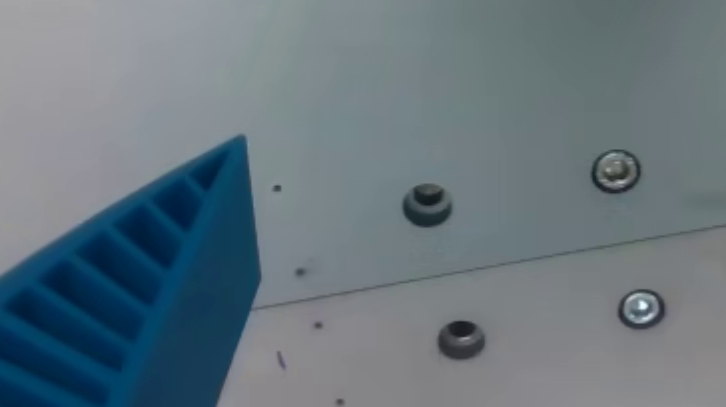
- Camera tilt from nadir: 28°
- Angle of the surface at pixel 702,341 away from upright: 90°
